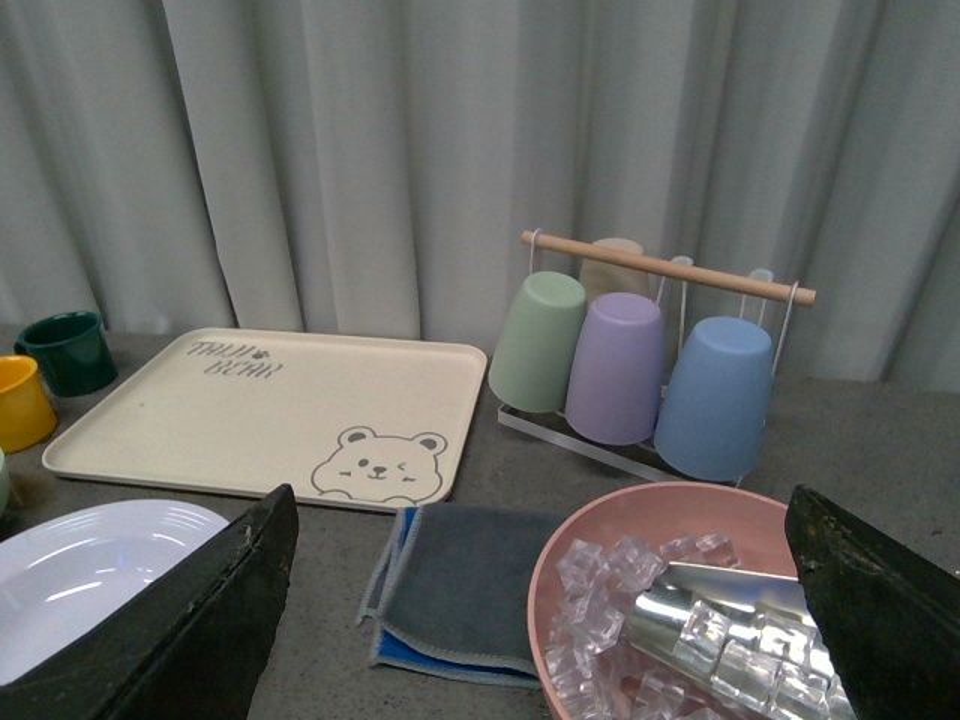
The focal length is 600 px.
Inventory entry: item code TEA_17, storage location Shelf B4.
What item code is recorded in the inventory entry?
TEA_17
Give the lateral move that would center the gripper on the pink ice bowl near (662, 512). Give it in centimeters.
Right by 10.7 centimeters.
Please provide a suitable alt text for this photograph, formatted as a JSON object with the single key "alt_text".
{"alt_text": "A grey tabletop with a cream bear-themed tray, cups on a rack, a folded cloth and a pink bowl of clear cubes, in front of a pale curtain."}
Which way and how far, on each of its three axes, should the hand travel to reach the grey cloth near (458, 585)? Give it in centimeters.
Left by 2.4 centimeters, then down by 26.8 centimeters, then forward by 20.6 centimeters.
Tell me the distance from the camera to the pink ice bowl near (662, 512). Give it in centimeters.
Around 37.8 centimeters.
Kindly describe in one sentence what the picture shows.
The picture shows a robot gripper's view of a tabletop holding a tray, mugs, a white plate, a folded cloth, a rack of pastel cups and a pink bowl containing clear cubes and a silver object.
